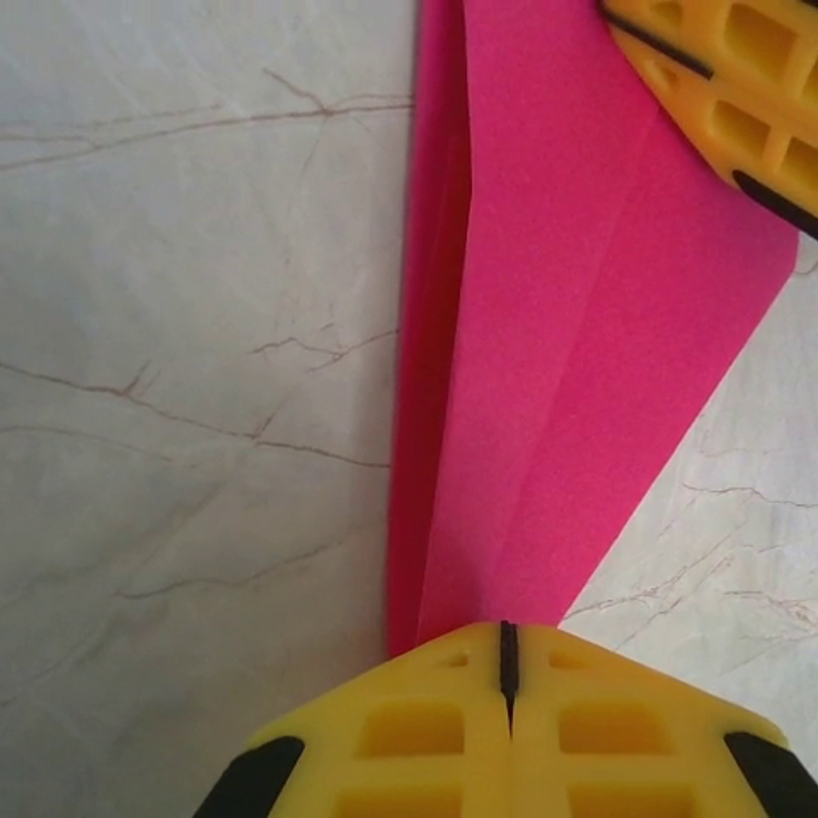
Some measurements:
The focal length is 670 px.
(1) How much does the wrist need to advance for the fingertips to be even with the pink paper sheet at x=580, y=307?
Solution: about 36 mm
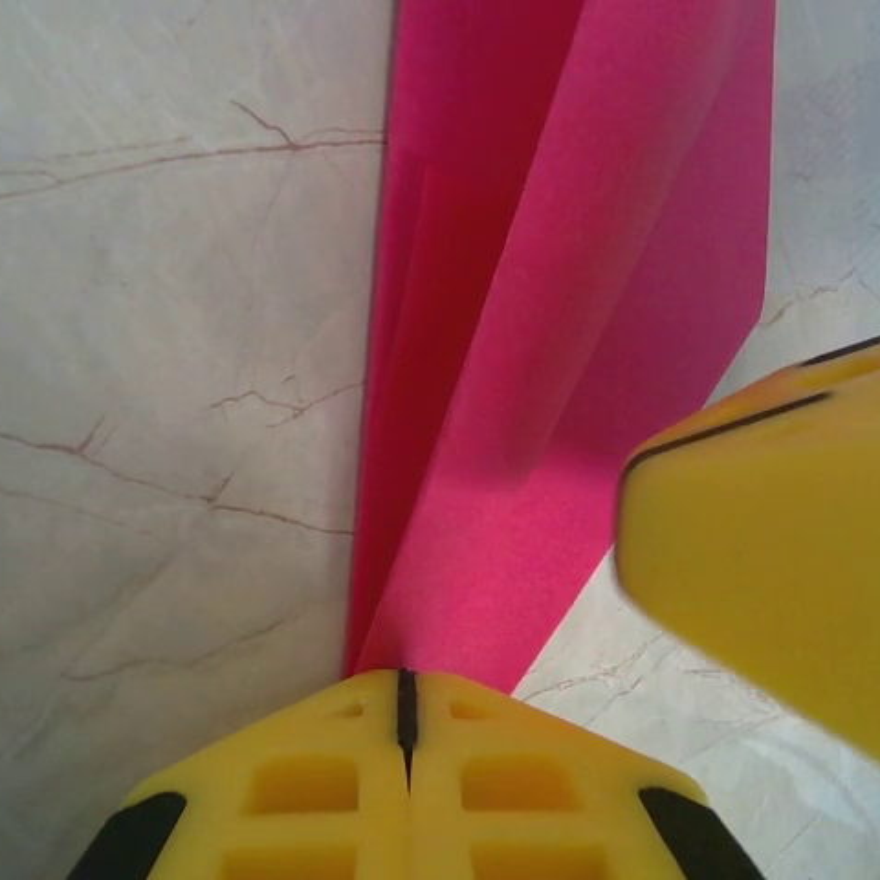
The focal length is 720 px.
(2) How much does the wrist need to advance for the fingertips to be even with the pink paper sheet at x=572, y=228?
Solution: about 41 mm
